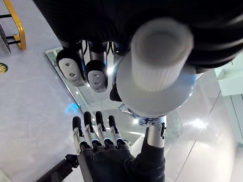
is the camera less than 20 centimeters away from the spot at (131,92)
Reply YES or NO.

YES

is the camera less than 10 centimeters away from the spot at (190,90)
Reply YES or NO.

YES

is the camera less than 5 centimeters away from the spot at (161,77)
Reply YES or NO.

NO

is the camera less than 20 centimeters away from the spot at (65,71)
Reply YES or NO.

YES

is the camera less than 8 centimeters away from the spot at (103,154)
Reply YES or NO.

NO

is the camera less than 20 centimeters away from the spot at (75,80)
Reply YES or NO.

YES

